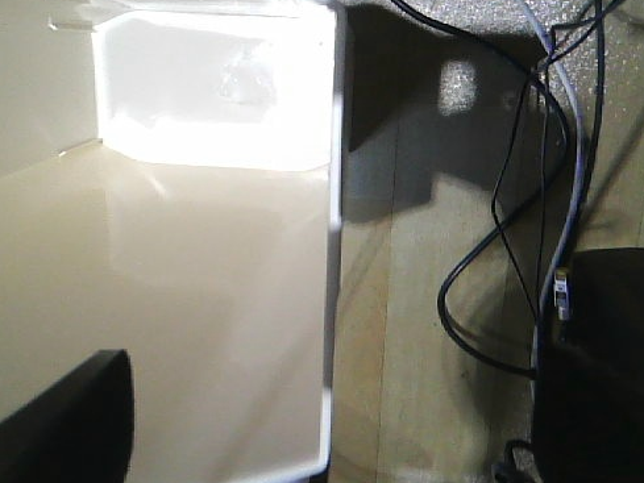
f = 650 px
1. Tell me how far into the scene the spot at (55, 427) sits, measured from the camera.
0.091 meters.
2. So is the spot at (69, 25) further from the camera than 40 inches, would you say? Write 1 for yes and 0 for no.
0
